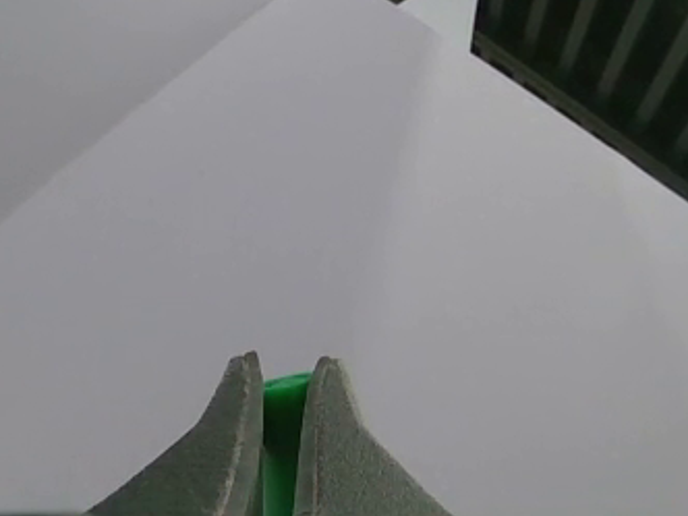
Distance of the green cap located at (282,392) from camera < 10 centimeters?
Nope.
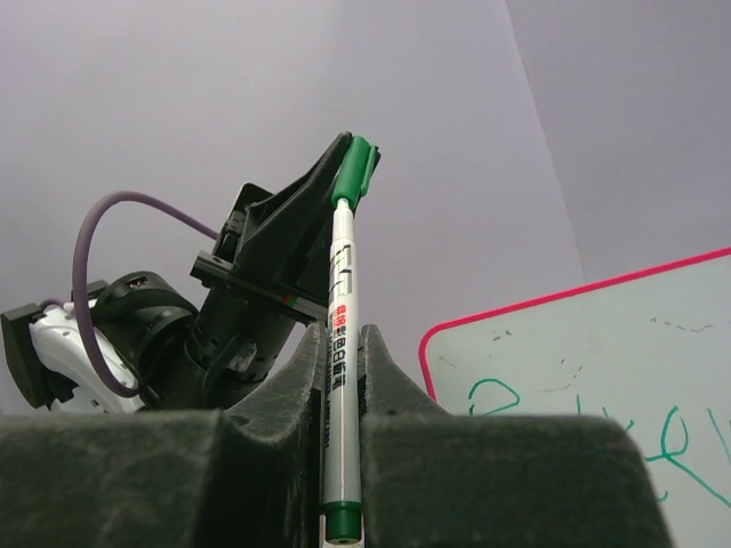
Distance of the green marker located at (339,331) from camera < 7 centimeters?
Nope.
